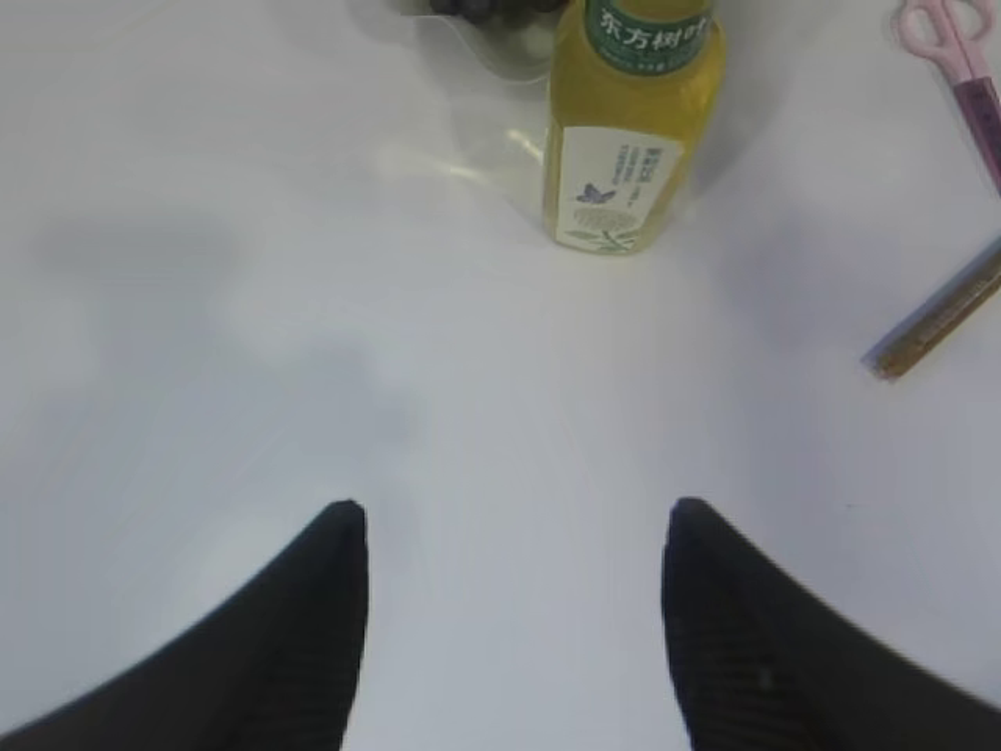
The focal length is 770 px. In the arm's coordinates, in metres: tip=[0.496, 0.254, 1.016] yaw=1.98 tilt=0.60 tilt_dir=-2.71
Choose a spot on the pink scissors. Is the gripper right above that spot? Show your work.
Pink scissors: pixel (957, 53)
Spot straight below the gripper: (513, 537)
Offset right in the image ~ 0.228 m
Offset up in the image ~ 0.248 m
Image right, in the arm's axes = (cos(yaw), sin(yaw)) = (cos(1.98), sin(1.98)) = (-0.398, 0.917)
Image up, in the arm's axes = (-sin(yaw), cos(yaw)) = (-0.917, -0.398)
Move = offset right * image right + offset up * image up = 0.228 * (-0.398, 0.917) + 0.248 * (-0.917, -0.398) = (-0.318, 0.110) m
New position = tip + move = (0.496, 0.254) + (-0.318, 0.110) = (0.178, 0.364) m
Distance to move = sqrt((-0.318)**2 + 0.110**2) = 0.336 m
Lined up (within 0.02 m)? 0.336 >= 0.02, so no
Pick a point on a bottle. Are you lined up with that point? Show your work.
Bottle: pixel (637, 63)
Spot straight below the gripper: (513, 537)
Offset right in the image ~ 0.037 m
Offset up in the image ~ 0.146 m
Image right, in the arm's axes = (cos(yaw), sin(yaw)) = (cos(1.98), sin(1.98)) = (-0.398, 0.917)
Image up, in the arm's axes = (-sin(yaw), cos(yaw)) = (-0.917, -0.398)
Move = offset right * image right + offset up * image up = 0.037 * (-0.398, 0.917) + 0.146 * (-0.917, -0.398) = (-0.149, -0.024) m
New position = tip + move = (0.496, 0.254) + (-0.149, -0.024) = (0.347, 0.230) m
Distance to move = sqrt((-0.149)**2 + (-0.024)**2) = 0.151 m
Lined up (within 0.02 m)? 0.151 >= 0.02, so no
